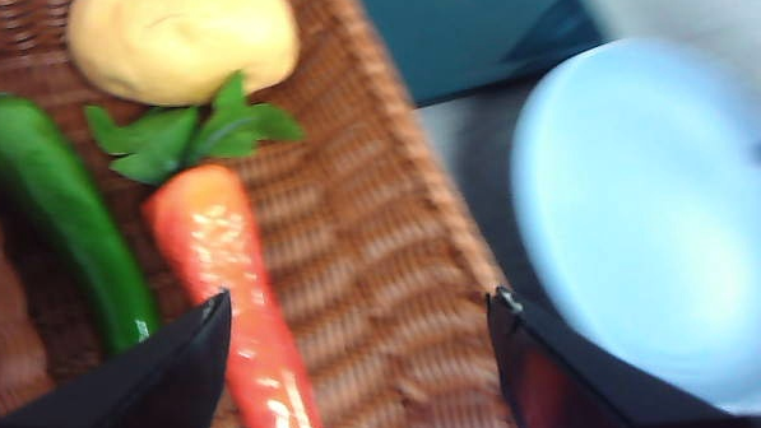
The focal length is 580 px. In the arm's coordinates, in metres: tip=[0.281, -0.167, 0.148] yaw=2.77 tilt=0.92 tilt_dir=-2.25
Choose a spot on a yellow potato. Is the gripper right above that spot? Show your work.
Yellow potato: pixel (181, 26)
Spot straight below the gripper: (249, 396)
Gap right in the image ≈ -0.052 m
Gap up in the image ≈ 0.127 m
Image right, in the arm's axes = (cos(yaw), sin(yaw)) = (cos(2.77), sin(2.77)) = (-0.932, 0.363)
Image up, in the arm's axes = (-sin(yaw), cos(yaw)) = (-0.363, -0.932)
Move = gap right × image right + gap up × image up = -0.052 × (-0.932, 0.363) + 0.127 × (-0.363, -0.932) = (0.002, -0.137) m
New position = tip + move = (0.281, -0.167) + (0.002, -0.137) = (0.283, -0.304) m
Length of the move = √(0.002² + (-0.137)²) = 0.137 m
Lined up (within 0.02 m)? 0.137 ≥ 0.02, so no
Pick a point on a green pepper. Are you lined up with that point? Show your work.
Green pepper: pixel (54, 212)
Spot straight below the gripper: (249, 396)
Gap right in the image ≈ -0.081 m
Gap up in the image ≈ 0.054 m
Image right, in the arm's axes = (cos(yaw), sin(yaw)) = (cos(2.77), sin(2.77)) = (-0.932, 0.363)
Image up, in the arm's axes = (-sin(yaw), cos(yaw)) = (-0.363, -0.932)
Move = gap right × image right + gap up × image up = -0.081 × (-0.932, 0.363) + 0.054 × (-0.363, -0.932) = (0.056, -0.080) m
New position = tip + move = (0.281, -0.167) + (0.056, -0.080) = (0.337, -0.247) m
Length of the move = √(0.056² + (-0.080)²) = 0.098 m
Lined up (within 0.02 m)? 0.098 ≥ 0.02, so no
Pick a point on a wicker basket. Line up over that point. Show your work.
Wicker basket: pixel (379, 204)
Spot straight below the gripper: (249, 396)
Gap right in the image ≈ 0.045 m
Gap up in the image ≈ 0.082 m
Image right, in the arm's axes = (cos(yaw), sin(yaw)) = (cos(2.77), sin(2.77)) = (-0.932, 0.363)
Image up, in the arm's axes = (-sin(yaw), cos(yaw)) = (-0.363, -0.932)
Move = gap right × image right + gap up × image up = 0.045 × (-0.932, 0.363) + 0.082 × (-0.363, -0.932) = (-0.072, -0.060) m
New position = tip + move = (0.281, -0.167) + (-0.072, -0.060) = (0.209, -0.227) m
Length of the move = √((-0.072)² + (-0.060)²) = 0.094 m
Already lined up (within 0.02 m)? 0.094 ≥ 0.02, so no
